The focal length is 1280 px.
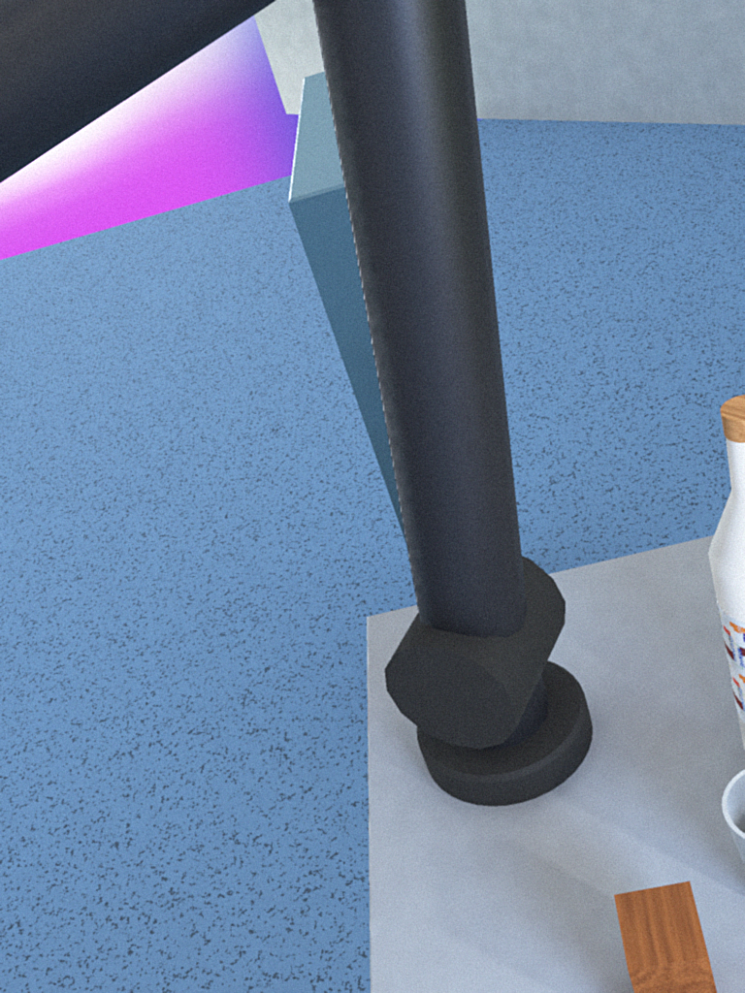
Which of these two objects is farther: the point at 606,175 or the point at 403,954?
the point at 606,175

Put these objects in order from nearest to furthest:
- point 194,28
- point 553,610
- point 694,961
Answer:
1. point 194,28
2. point 694,961
3. point 553,610

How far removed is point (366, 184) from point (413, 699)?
16.31 inches

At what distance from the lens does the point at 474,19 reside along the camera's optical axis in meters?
4.809

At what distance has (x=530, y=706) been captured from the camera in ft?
3.242

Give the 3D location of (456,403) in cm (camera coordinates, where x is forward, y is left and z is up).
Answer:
(80.6, -5.3, 5.8)

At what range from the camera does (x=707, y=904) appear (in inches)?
34.43

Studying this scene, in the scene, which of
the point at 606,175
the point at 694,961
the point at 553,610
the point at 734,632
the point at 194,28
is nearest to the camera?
the point at 194,28

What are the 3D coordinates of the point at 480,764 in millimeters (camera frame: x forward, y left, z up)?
(991, -84, -208)

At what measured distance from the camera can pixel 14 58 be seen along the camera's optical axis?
691 mm

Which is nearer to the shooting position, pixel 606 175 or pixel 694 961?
pixel 694 961

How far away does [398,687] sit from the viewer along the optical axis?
3.182 ft

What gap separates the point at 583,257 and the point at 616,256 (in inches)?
4.13

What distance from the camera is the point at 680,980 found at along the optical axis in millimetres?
771

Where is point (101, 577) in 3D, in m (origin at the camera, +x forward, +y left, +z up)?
(3.142, 0.666, -0.199)

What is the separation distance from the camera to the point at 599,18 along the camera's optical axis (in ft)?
14.515

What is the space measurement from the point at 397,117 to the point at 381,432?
1205 mm

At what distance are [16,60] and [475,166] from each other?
259 mm

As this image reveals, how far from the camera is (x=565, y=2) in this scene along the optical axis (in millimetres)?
4482

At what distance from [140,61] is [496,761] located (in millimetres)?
575

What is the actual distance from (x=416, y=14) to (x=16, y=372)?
12.742ft

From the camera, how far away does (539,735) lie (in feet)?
3.273
